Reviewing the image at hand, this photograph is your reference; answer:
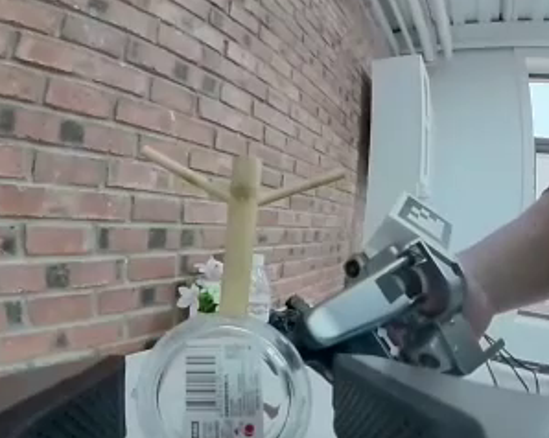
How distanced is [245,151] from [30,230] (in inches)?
20.78

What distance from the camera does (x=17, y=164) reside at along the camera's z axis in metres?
0.300

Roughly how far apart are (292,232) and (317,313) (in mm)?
782

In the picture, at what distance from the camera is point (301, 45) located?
2.983 feet

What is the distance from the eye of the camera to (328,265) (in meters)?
1.262

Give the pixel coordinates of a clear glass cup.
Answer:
(218, 405)

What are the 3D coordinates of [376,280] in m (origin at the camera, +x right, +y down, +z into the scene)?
(0.074, 0.043, 0.194)

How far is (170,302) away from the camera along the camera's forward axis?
0.558 meters

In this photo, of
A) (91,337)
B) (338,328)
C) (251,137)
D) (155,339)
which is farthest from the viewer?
(251,137)

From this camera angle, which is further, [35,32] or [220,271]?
[220,271]

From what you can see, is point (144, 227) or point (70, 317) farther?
point (144, 227)

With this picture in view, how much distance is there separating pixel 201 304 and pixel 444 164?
2352 mm

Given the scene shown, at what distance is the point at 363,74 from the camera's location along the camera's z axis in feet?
4.839

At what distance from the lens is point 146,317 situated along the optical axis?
507mm

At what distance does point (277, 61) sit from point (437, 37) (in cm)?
208.0

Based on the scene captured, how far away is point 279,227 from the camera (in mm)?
887

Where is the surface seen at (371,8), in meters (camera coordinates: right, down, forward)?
(0.698, -1.442, 1.647)

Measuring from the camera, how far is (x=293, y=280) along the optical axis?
100.3cm
